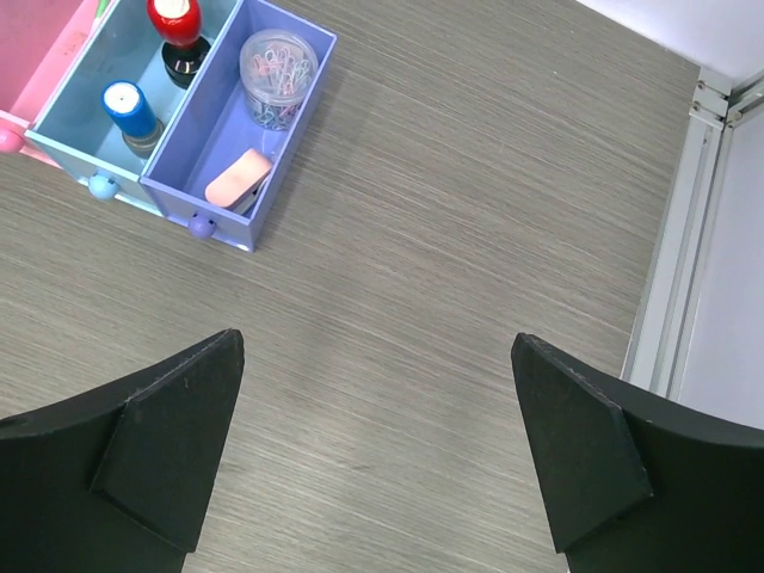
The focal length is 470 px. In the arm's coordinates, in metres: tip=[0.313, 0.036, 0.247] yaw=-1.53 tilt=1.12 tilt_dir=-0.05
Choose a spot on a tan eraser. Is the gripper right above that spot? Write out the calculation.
Tan eraser: at (247, 172)
Going straight down, the gripper lands at: (327, 377)
Offset right in the image ≈ -0.068 m
Offset up in the image ≈ 0.150 m
Image right, in the arm's axes = (cos(yaw), sin(yaw)) = (cos(-1.53), sin(-1.53)) = (0.041, -0.999)
Image up, in the arm's axes = (-sin(yaw), cos(yaw)) = (0.999, 0.041)
Move = offset right * image right + offset up * image up = -0.068 * (0.041, -0.999) + 0.150 * (0.999, 0.041) = (0.147, 0.074) m
Target = tip + move = (0.313, 0.036) + (0.147, 0.074) = (0.460, 0.110) m
Length of the move = sqrt(0.147^2 + 0.074^2) = 0.165 m
Lined up (within 0.02 m)? 0.165 >= 0.02, so no
